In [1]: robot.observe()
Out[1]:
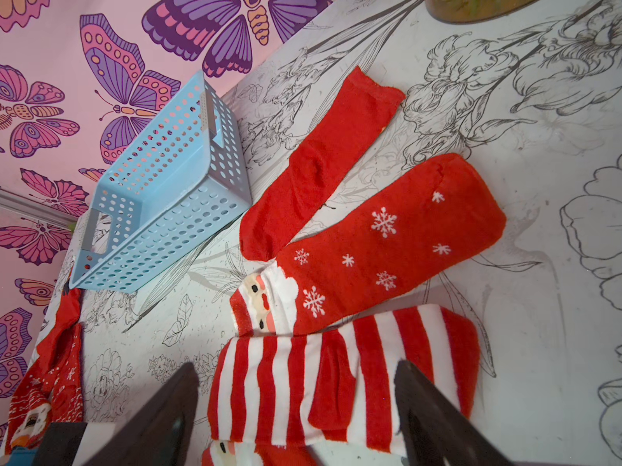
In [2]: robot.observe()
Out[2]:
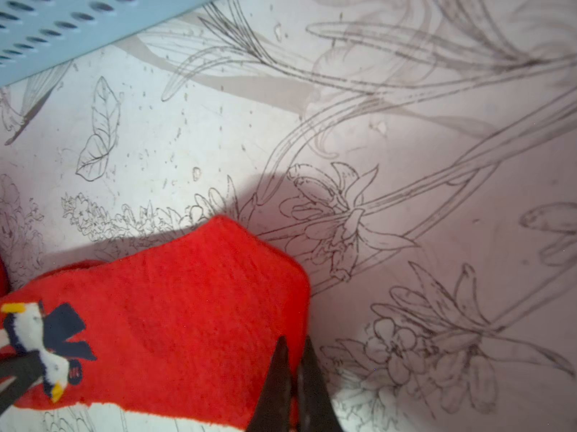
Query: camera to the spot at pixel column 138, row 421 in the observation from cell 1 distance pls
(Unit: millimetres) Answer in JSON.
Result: {"result_mm": 66}
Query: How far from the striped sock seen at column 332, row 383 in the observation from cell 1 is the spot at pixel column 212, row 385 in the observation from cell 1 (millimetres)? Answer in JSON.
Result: {"result_mm": 149}
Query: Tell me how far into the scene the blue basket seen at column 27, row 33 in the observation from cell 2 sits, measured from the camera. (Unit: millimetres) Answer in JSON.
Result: {"result_mm": 124}
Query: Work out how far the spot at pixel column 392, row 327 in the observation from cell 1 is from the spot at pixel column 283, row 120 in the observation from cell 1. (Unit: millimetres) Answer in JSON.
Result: {"result_mm": 290}
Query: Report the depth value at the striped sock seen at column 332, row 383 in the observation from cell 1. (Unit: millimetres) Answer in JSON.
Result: {"result_mm": 199}
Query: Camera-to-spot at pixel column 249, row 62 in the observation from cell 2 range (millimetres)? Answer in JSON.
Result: {"result_mm": 103}
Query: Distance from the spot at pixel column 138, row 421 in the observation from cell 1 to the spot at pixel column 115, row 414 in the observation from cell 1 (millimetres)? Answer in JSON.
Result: {"result_mm": 388}
